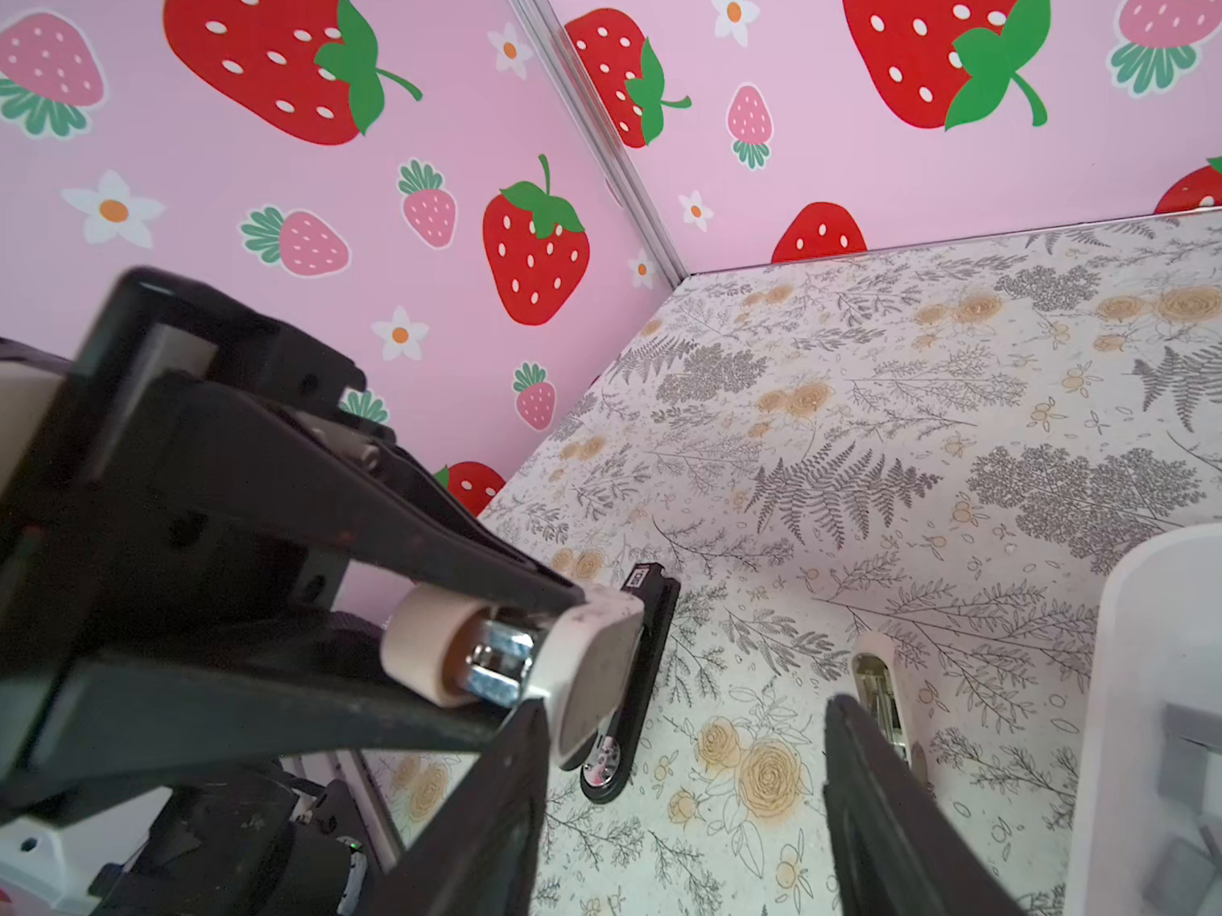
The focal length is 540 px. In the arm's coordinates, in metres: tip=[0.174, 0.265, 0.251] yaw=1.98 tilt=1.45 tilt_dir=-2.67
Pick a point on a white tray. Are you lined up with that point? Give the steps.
White tray: pixel (1178, 587)
Going straight down, the gripper lands: below the picture
Error right in the picture: about 0.152 m
Error up in the picture: about 0.111 m
Picture right, in the arm's axes = (cos(yaw), sin(yaw)) = (cos(1.98), sin(1.98)) = (-0.398, 0.917)
Picture up, in the arm's axes = (-sin(yaw), cos(yaw)) = (-0.917, -0.398)
Move = error right * picture right + error up * picture up = 0.152 * (-0.398, 0.917) + 0.111 * (-0.917, -0.398) = (-0.162, 0.095) m
Goal = tip + move = (0.174, 0.265) + (-0.162, 0.095) = (0.012, 0.360) m
Distance to move = sqrt((-0.162)^2 + 0.095^2) = 0.188 m
Lined up (within 0.02 m)? 0.188 >= 0.02, so no
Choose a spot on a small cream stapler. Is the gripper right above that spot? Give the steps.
Small cream stapler: pixel (433, 645)
Going straight down, the gripper lands: below the picture
Error right in the picture: about -0.042 m
Error up in the picture: about 0.015 m
Picture right, in the arm's axes = (cos(yaw), sin(yaw)) = (cos(1.98), sin(1.98)) = (-0.398, 0.917)
Picture up, in the arm's axes = (-sin(yaw), cos(yaw)) = (-0.917, -0.398)
Move = error right * picture right + error up * picture up = -0.042 * (-0.398, 0.917) + 0.015 * (-0.917, -0.398) = (0.003, -0.044) m
Goal = tip + move = (0.174, 0.265) + (0.003, -0.044) = (0.177, 0.221) m
Distance to move = sqrt(0.003^2 + (-0.044)^2) = 0.044 m
Lined up (within 0.02 m)? 0.044 >= 0.02, so no
